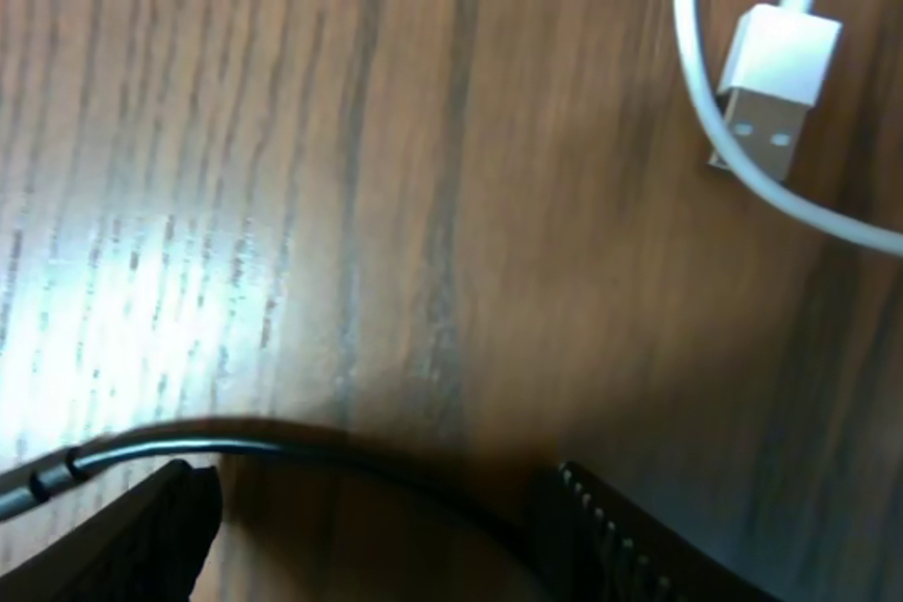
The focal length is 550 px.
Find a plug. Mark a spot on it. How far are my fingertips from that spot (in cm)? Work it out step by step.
Where the fingertips would meet: at (368, 493), depth ≈ 9.5 cm
Plug: at (783, 39), depth ≈ 8.8 cm
Forward = object depth − fingertip depth = 8.8 − 9.5 = -0.7 cm
Right of the fingertips ≈ 6.8 cm
Down from the fingertips ≈ -7.7 cm
Straight-line distance = √(forward² + right² + down²) = √((-0.7)² + 6.8² + (-7.7)²) = 10.3 cm
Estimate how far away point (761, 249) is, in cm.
9.3
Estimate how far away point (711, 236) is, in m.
0.094
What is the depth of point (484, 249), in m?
0.097
